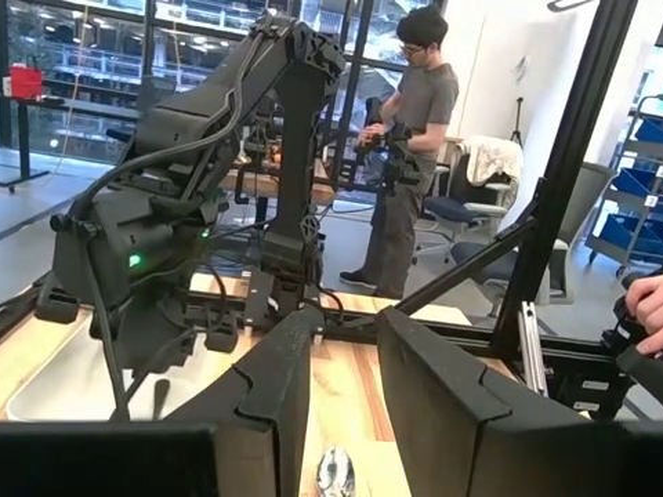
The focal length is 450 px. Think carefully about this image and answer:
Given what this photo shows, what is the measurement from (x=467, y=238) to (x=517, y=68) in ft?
7.01

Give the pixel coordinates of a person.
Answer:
[433, 100]

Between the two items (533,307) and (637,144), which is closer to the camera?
(533,307)

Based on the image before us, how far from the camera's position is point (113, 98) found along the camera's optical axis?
3947mm

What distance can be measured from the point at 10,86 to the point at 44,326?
149.20 inches

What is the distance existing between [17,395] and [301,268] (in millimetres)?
370

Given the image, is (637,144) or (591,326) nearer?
(591,326)

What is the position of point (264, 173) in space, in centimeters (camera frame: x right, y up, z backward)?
(-27.4, 30.5, -180.8)

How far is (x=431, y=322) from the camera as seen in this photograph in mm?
790

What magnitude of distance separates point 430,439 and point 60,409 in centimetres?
45.1

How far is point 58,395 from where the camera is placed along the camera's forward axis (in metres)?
0.41

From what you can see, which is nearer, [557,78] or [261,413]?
[261,413]

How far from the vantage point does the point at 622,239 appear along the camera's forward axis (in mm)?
4353

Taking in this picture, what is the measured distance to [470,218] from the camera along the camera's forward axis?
3.18 meters

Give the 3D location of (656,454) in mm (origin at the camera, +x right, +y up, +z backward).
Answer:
(26, -17, -37)

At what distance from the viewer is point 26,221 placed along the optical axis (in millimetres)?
3127

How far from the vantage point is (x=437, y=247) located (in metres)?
3.63

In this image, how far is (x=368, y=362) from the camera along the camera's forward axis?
65.9 cm
